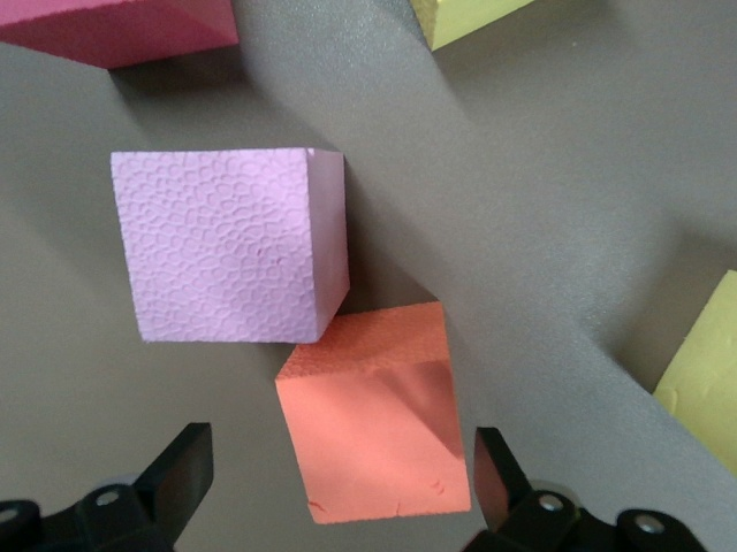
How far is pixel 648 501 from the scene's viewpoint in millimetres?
218

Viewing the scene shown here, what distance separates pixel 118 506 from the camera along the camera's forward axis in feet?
0.34

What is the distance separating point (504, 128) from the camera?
177 millimetres

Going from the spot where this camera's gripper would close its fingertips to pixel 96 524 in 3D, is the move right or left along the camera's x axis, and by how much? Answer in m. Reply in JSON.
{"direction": "left", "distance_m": 0.049}

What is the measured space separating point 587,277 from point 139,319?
0.17 meters

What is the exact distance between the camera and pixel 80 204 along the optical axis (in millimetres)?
203

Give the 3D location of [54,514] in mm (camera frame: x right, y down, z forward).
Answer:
(-77, 57, 107)

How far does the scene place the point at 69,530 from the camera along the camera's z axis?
10.0cm

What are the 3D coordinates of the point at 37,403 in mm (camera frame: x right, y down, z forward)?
(-178, 65, 236)

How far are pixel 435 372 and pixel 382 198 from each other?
80 mm

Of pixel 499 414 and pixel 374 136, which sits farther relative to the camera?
pixel 499 414

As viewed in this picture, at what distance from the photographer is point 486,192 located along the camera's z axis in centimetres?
18.4

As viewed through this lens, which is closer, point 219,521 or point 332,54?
point 332,54

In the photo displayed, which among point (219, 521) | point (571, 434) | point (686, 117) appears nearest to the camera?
point (686, 117)

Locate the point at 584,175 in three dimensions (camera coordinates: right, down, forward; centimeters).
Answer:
(8.6, -4.3, 17.9)

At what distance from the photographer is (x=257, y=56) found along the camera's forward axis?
0.18 m

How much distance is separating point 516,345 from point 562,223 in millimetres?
57

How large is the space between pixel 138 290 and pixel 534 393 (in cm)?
17.1

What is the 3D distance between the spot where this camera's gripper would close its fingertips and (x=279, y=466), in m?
0.09

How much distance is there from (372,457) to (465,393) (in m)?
0.07

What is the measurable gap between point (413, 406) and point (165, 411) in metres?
0.15

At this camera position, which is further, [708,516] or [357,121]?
[708,516]

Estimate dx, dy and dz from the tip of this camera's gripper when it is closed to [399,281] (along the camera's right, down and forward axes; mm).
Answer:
(22, -62, 35)

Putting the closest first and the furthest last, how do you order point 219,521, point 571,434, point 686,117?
point 686,117 → point 571,434 → point 219,521

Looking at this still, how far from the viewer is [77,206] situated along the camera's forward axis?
7.99 inches

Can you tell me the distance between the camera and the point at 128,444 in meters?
0.24

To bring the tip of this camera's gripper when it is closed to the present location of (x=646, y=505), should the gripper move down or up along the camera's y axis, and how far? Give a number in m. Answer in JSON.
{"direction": "down", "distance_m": 0.049}
